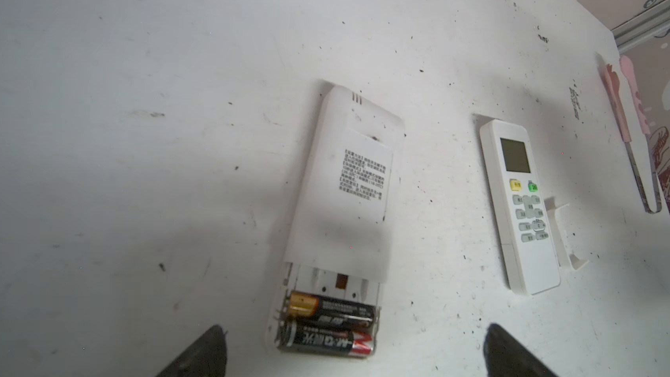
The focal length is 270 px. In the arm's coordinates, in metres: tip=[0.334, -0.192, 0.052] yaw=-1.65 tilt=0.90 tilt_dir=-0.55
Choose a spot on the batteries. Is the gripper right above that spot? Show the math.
Batteries: at (329, 321)
Where the gripper would land: (319, 326)
Offset right in the image ≈ 0.005 m
Offset up in the image ≈ 0.001 m
Image right, in the arm's axes = (cos(yaw), sin(yaw)) = (cos(-1.65), sin(-1.65)) = (-0.079, -0.997)
Image up, in the arm's axes = (-sin(yaw), cos(yaw)) = (0.997, -0.079)
Move = offset right × image right + offset up × image up = 0.005 × (-0.079, -0.997) + 0.001 × (0.997, -0.079) = (0.001, -0.005) m
New position = tip + move = (0.334, -0.192) + (0.001, -0.005) = (0.335, -0.197) m
Distance to move = √(0.001² + (-0.005)²) = 0.005 m
Lined up (within 0.02 m)? 0.005 < 0.02, so yes
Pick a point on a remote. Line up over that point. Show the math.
Remote: at (346, 199)
Where the gripper would land: (319, 326)
Offset right in the image ≈ 0.009 m
Offset up in the image ≈ 0.053 m
Image right, in the arm's axes = (cos(yaw), sin(yaw)) = (cos(-1.65), sin(-1.65)) = (-0.079, -0.997)
Image up, in the arm's axes = (-sin(yaw), cos(yaw)) = (0.997, -0.079)
Move = offset right × image right + offset up × image up = 0.009 × (-0.079, -0.997) + 0.053 × (0.997, -0.079) = (0.052, -0.013) m
New position = tip + move = (0.334, -0.192) + (0.052, -0.013) = (0.386, -0.205) m
Distance to move = √(0.052² + (-0.013)²) = 0.054 m
Lined up before the move (within 0.02 m)? 0.054 ≥ 0.02, so no
